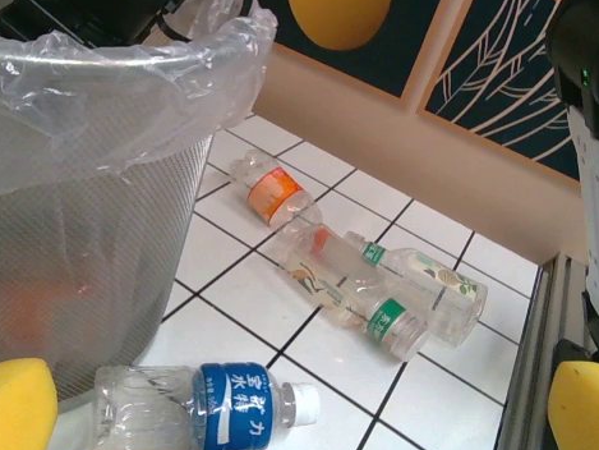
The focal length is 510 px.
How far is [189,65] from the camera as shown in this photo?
8.80 inches

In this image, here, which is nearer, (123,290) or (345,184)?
(123,290)

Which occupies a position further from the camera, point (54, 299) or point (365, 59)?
point (365, 59)

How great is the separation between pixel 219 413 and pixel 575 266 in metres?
0.618

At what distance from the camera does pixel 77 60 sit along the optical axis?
0.192m

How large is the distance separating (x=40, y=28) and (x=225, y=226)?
337mm

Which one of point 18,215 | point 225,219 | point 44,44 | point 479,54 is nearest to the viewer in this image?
point 44,44

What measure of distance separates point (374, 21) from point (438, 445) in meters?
0.596

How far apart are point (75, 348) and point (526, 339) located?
1.571 feet

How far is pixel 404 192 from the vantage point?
2.780 ft

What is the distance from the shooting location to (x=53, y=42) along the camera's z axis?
0.186m

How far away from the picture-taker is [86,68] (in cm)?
19.4

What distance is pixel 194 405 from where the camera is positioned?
0.345m

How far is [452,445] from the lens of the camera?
440 millimetres

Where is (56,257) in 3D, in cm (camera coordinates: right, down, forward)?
(-13.0, 1.7, 27.0)

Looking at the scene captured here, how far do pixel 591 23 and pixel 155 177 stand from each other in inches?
10.66

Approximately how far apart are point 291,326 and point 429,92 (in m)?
0.452

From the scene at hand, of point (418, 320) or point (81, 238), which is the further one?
point (418, 320)

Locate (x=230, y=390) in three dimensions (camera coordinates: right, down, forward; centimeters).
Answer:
(-4.7, 11.2, 34.6)

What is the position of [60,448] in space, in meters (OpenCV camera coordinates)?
(-0.163, 0.152, 0.348)

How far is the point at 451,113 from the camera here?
0.761 m

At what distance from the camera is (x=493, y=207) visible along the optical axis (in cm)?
78.7

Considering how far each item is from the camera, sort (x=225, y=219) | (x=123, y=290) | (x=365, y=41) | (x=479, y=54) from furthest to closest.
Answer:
(x=365, y=41) → (x=479, y=54) → (x=225, y=219) → (x=123, y=290)
